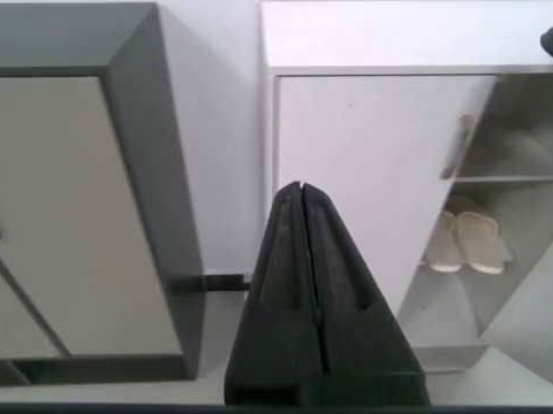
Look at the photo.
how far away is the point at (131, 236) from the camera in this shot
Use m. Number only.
0.577
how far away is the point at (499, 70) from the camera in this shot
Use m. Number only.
0.428
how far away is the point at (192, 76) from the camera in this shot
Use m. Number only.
0.694
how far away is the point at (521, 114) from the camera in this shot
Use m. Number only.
0.742
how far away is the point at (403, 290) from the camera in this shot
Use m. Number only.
0.686
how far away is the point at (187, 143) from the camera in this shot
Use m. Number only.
0.784
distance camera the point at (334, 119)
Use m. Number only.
0.455
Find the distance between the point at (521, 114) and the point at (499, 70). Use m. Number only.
0.390
